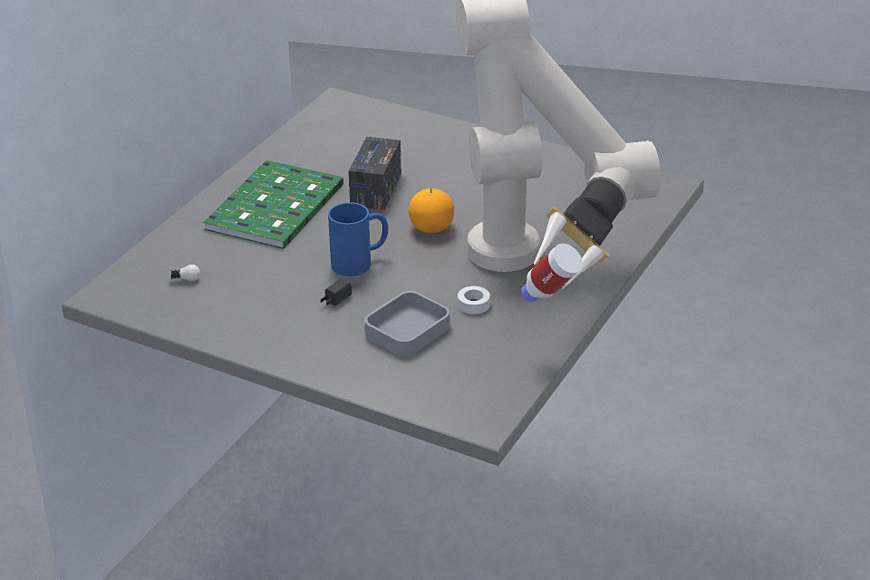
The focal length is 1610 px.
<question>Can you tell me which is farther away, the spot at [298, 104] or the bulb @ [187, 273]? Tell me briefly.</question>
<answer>It's the spot at [298, 104].</answer>
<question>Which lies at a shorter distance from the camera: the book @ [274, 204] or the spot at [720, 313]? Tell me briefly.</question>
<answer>The book @ [274, 204], it seems.</answer>
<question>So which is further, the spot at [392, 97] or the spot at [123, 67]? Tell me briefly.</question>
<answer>I'd go with the spot at [392, 97].</answer>
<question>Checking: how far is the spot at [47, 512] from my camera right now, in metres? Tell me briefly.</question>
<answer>About 2.98 m from the camera.</answer>
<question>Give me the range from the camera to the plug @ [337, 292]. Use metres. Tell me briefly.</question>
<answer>Approximately 2.63 m.</answer>
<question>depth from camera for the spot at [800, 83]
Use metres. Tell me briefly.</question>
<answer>I'd estimate 4.85 m.</answer>
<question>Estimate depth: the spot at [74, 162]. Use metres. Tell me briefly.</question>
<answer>Roughly 2.75 m.</answer>
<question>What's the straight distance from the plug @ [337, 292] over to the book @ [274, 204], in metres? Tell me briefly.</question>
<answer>0.32 m or so.</answer>
